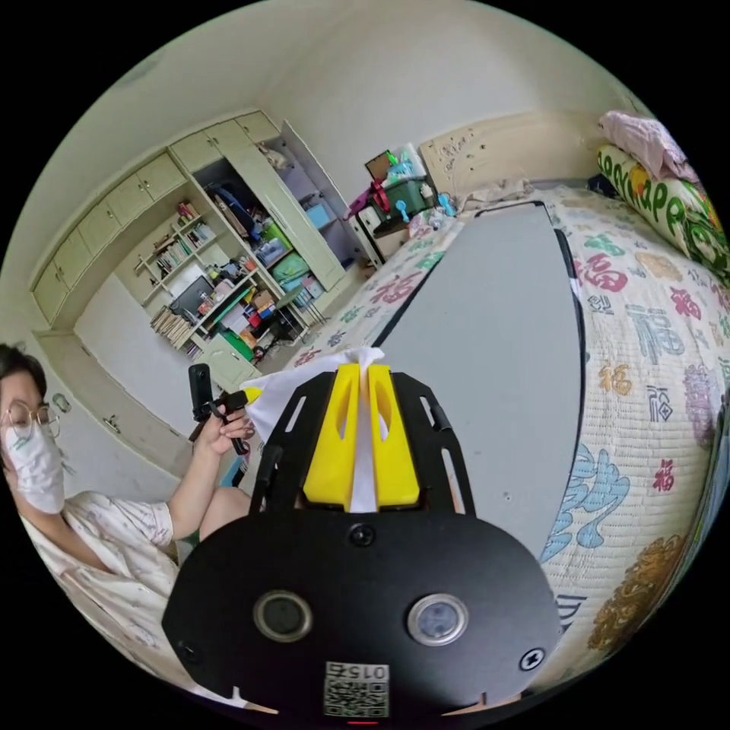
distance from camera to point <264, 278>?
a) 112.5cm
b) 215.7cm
b

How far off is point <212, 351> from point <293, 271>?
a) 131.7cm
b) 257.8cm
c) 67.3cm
a

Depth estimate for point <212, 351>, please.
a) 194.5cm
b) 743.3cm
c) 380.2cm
a

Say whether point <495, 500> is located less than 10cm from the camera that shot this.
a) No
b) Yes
a

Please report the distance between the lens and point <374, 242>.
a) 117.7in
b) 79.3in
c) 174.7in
b

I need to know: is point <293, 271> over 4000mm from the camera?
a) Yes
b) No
b

